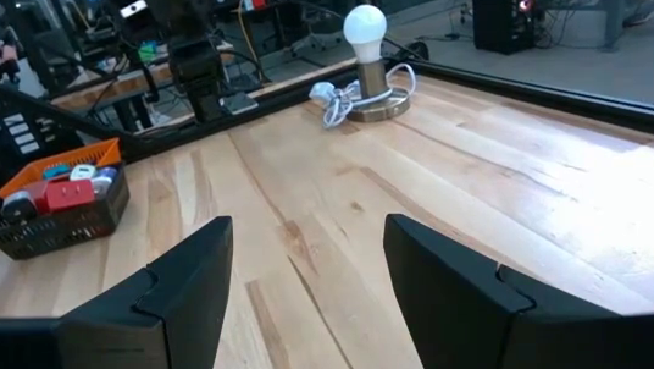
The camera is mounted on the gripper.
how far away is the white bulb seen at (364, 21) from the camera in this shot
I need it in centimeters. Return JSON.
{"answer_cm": 57.4}
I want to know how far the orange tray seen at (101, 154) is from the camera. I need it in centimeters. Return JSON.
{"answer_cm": 62.1}
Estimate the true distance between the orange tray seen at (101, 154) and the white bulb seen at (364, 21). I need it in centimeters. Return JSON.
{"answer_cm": 44.5}
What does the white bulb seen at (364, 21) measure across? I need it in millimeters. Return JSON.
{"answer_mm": 58}
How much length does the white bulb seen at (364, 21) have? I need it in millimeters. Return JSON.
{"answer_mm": 82}
